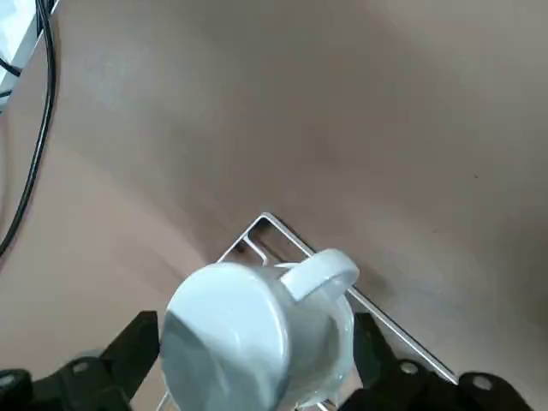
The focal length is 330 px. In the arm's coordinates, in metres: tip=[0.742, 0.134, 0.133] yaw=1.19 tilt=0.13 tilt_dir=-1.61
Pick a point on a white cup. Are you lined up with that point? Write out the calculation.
White cup: at (258, 337)
Going straight down, the gripper lands at: (257, 317)
Gap right in the image: about 0.006 m
Gap up in the image: about 0.009 m, ignoring height (the point only appears below the landing spot because of the viewpoint)
Image right, in the arm's axes = (cos(yaw), sin(yaw)) = (cos(1.19), sin(1.19)) = (0.372, 0.928)
Image up, in the arm's axes = (-sin(yaw), cos(yaw)) = (-0.928, 0.372)
Move = gap right * image right + gap up * image up = 0.006 * (0.372, 0.928) + 0.009 * (-0.928, 0.372) = (-0.006, 0.009) m
Target = tip + move = (0.742, 0.134) + (-0.006, 0.009) = (0.736, 0.143) m
Distance to move = sqrt((-0.006)^2 + 0.009^2) = 0.011 m
Lined up (within 0.02 m)? 0.011 < 0.02, so yes
